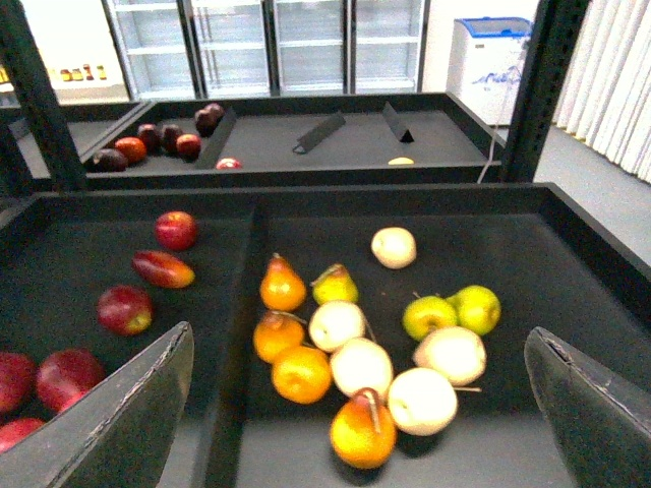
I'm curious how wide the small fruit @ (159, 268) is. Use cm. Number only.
6

